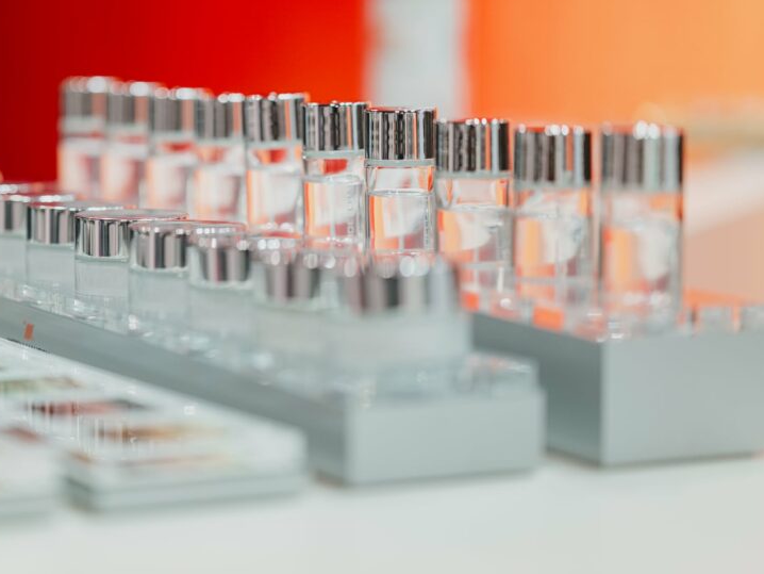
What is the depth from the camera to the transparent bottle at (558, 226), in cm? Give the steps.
Edges: (554, 124), (553, 307)
Real size parallel to the image plane: about 7.7 cm
Size in pixels = sqrt((554 - 553)^2 + (307 - 124)^2) = 183 px
Focal length: about 2270 px
Distance from the camera = focal length * real size / size in pixels = 2270 * 7.7 / 183 = 95.5 cm
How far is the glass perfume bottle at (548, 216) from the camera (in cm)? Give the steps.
Edges: (554, 124), (553, 307)
Real size parallel to the image plane: about 7.7 cm
Size in pixels = sqrt((554 - 553)^2 + (307 - 124)^2) = 183 px
Distance from the camera = focal length * real size / size in pixels = 2270 * 7.7 / 183 = 95.5 cm
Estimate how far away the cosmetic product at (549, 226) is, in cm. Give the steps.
Edges: (554, 124), (554, 306)
Real size parallel to the image plane: about 7.7 cm
Size in pixels = 306 - 124 = 182 px
Distance from the camera = focal length * real size / size in pixels = 2270 * 7.7 / 182 = 96.0 cm
